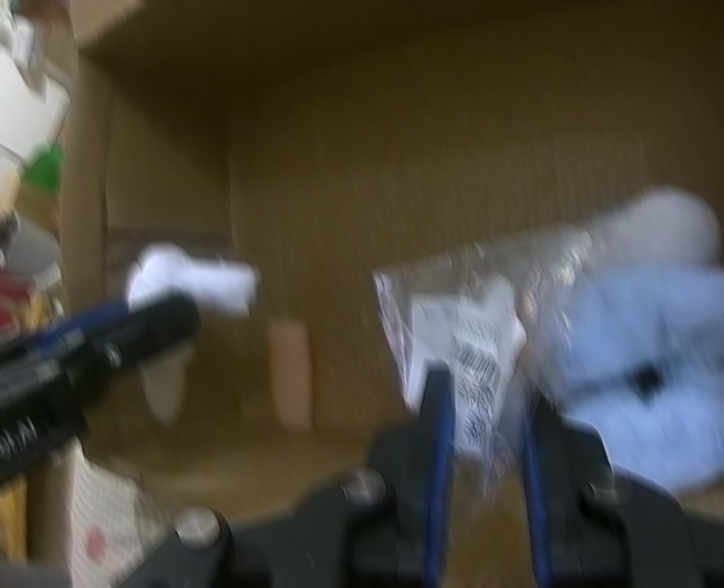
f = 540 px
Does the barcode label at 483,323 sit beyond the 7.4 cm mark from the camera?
yes
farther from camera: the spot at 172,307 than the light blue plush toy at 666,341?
yes
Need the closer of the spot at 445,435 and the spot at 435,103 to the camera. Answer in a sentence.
The spot at 445,435 is nearer.
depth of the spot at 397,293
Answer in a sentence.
That's 14.3 cm.
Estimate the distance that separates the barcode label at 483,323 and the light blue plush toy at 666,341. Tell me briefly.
About 5.9 cm.
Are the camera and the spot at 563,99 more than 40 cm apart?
no
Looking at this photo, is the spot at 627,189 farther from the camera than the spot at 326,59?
no
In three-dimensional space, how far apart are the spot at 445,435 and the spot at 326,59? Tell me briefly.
20.2 cm
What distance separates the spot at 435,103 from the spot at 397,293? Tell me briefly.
roughly 11.3 cm
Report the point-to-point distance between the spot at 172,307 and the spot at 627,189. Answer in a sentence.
They're about 16.9 cm apart.
